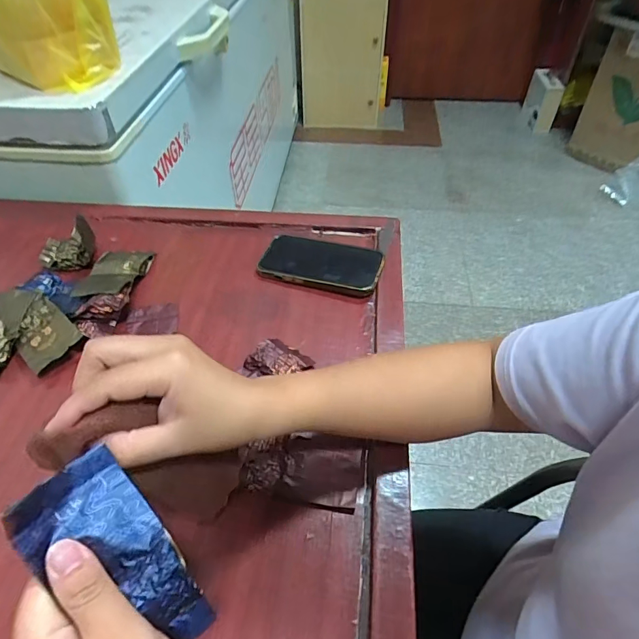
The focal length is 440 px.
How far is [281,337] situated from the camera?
0.479 metres

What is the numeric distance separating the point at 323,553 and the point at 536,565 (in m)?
0.232

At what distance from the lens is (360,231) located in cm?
61.1

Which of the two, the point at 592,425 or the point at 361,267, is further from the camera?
the point at 361,267

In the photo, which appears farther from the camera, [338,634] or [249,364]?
[249,364]

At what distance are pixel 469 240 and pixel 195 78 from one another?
131.3 cm

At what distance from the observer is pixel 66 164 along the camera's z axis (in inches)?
25.05

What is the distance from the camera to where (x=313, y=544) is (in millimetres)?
333

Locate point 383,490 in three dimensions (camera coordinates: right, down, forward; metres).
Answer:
(0.052, 0.137, 0.351)

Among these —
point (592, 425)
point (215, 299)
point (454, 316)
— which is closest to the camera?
point (592, 425)

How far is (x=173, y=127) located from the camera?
41.37 inches

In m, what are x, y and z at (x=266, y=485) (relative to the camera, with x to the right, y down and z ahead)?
(-0.043, 0.135, 0.356)

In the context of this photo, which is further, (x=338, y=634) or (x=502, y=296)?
(x=502, y=296)

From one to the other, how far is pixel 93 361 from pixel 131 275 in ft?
0.923

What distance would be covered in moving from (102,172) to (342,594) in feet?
2.039

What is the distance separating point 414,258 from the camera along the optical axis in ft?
5.677

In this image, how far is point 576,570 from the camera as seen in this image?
0.299 meters

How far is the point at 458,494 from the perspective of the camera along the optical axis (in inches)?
43.58

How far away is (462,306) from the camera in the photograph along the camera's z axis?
156.2cm

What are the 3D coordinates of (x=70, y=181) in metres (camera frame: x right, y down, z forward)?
(-0.373, -0.206, 0.655)

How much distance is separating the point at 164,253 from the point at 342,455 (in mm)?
364

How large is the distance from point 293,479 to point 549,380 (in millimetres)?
216

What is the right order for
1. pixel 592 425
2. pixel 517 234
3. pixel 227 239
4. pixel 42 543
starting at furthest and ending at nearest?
pixel 517 234, pixel 227 239, pixel 592 425, pixel 42 543
